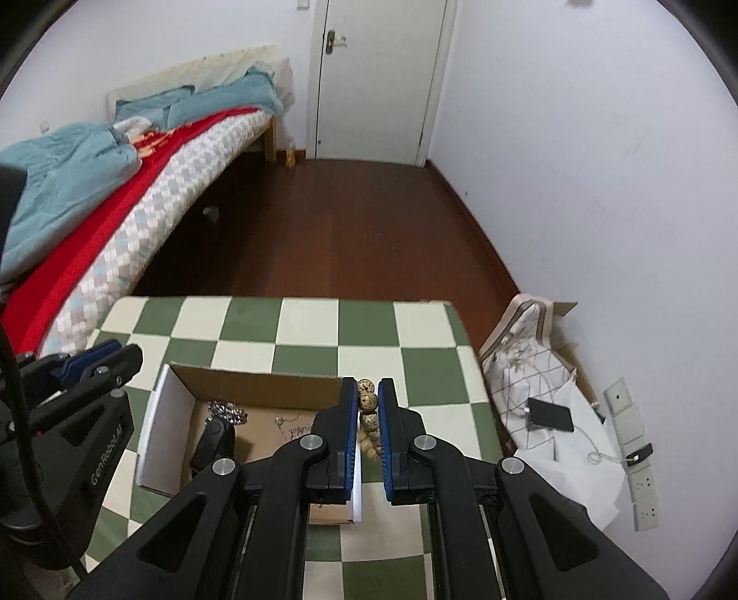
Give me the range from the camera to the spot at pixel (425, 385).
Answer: 319 mm
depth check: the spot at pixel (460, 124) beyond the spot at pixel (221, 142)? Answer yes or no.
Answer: Yes
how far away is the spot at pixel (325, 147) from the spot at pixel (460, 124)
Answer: 1016 mm
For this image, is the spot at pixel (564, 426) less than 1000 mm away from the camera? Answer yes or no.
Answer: Yes
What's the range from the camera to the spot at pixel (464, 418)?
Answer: 294 mm
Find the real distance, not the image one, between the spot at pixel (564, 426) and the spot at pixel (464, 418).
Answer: 467 mm
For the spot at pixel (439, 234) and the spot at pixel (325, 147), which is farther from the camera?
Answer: The spot at pixel (325, 147)
